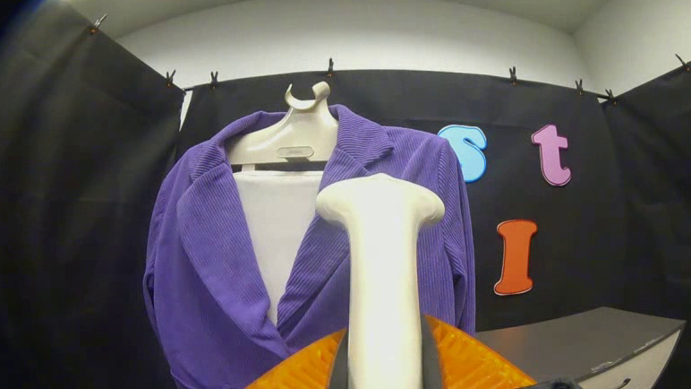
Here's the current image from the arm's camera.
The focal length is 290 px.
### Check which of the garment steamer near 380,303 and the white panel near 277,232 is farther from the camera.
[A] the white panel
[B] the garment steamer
[A]

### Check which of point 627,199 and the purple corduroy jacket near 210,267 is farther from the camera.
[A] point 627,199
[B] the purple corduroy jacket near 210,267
[A]

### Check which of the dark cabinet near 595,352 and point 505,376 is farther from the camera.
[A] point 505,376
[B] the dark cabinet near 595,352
[B]

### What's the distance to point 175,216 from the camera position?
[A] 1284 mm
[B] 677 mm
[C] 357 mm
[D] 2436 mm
[C]

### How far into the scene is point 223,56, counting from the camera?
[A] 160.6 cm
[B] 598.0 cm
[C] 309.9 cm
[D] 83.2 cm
[A]

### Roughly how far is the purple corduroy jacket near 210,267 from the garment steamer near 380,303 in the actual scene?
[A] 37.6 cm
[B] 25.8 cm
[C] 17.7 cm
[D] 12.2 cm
[B]

